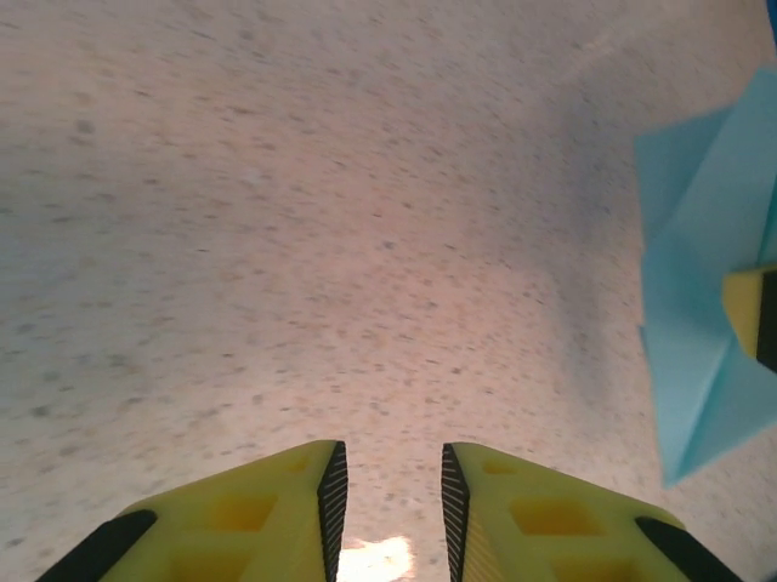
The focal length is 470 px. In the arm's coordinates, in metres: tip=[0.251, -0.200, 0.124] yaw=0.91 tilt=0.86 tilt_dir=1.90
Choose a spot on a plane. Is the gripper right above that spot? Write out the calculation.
Plane: pixel (704, 303)
Where the gripper would land: (243, 426)
Error right in the picture ≈ 0.185 m
Error up in the picture ≈ 0.054 m
Picture right, in the arm's axes = (cos(yaw), sin(yaw)) = (cos(0.91), sin(0.91)) = (0.614, 0.790)
Picture up, in the arm's axes = (-sin(yaw), cos(yaw)) = (-0.790, 0.614)
Move = error right × picture right + error up × picture up = 0.185 × (0.614, 0.790) + 0.054 × (-0.790, 0.614) = (0.071, 0.179) m
Target = tip + move = (0.251, -0.200) + (0.071, 0.179) = (0.322, -0.021) m
Distance to move = √(0.071² + 0.179²) = 0.193 m
Lined up (within 0.02 m)? 0.193 ≥ 0.02, so no
